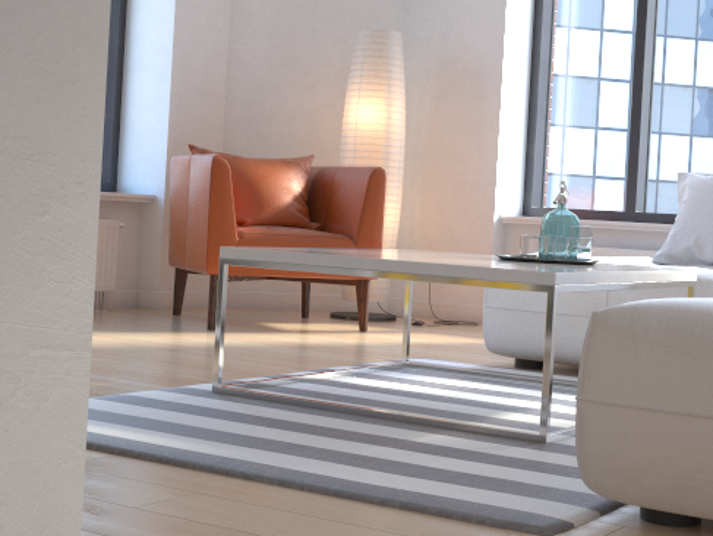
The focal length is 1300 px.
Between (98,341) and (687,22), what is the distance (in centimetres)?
367

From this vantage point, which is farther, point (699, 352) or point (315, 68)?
point (315, 68)

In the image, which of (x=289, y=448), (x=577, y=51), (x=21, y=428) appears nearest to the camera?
(x=21, y=428)

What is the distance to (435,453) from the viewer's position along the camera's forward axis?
3071mm

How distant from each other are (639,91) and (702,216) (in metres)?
1.90

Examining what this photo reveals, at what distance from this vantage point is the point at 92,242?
0.81m

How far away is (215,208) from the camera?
5847mm

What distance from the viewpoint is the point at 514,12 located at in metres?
7.09

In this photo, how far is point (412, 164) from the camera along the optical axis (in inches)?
289

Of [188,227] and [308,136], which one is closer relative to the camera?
[188,227]

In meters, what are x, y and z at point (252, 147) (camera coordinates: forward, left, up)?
(7.24, 0.58, 0.67)

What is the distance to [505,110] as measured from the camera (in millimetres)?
7088

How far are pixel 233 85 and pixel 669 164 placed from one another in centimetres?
244

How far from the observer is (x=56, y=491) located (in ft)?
2.63

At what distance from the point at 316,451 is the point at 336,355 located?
2161mm

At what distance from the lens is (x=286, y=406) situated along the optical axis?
12.1 ft

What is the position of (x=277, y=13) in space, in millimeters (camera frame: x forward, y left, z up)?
(7224, 440, 1417)

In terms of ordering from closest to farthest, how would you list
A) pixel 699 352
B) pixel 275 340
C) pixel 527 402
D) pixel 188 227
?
pixel 699 352 → pixel 527 402 → pixel 275 340 → pixel 188 227

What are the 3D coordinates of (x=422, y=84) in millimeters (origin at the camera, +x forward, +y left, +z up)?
(7308, -373, 1040)

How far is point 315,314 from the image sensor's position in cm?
716

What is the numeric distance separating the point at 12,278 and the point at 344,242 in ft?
17.6

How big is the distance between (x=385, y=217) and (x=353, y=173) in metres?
0.62
